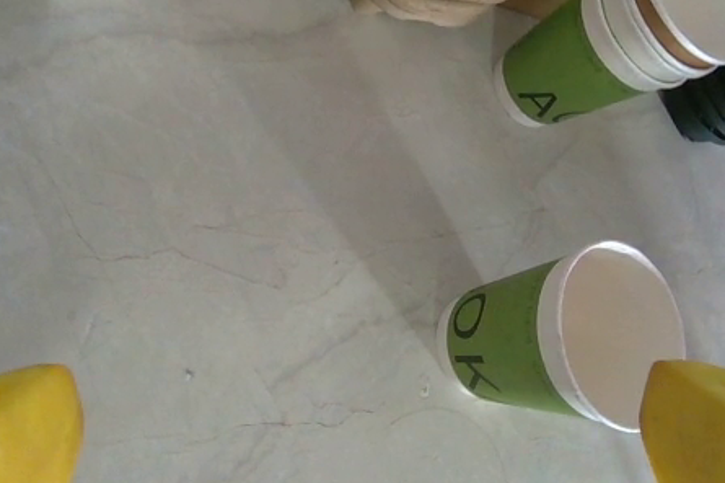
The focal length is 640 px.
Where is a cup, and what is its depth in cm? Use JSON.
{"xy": [514, 348], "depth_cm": 30.9}
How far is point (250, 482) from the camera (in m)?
0.302
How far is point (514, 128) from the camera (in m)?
0.464
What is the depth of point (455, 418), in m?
0.368
